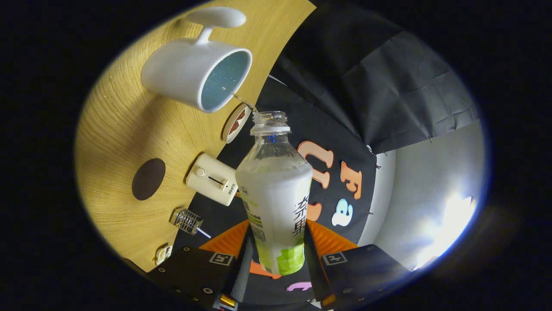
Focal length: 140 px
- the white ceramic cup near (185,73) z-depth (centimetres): 6.6
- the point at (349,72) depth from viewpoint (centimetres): 68.1
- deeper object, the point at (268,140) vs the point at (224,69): point at (224,69)
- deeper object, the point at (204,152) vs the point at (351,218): point at (351,218)
